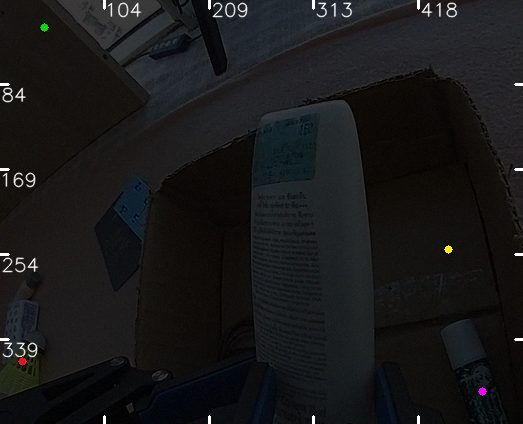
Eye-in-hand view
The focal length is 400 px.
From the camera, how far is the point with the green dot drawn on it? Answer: Around 352 millimeters.
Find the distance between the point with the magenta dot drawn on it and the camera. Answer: Looks like 126 millimeters.
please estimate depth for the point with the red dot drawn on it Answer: 344 millimeters.
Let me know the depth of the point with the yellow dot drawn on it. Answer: I'd say 172 millimeters.
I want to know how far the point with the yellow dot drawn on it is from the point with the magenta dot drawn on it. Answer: Straight line: 69 millimeters.
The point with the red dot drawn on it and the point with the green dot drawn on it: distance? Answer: That's roughly 344 millimeters.
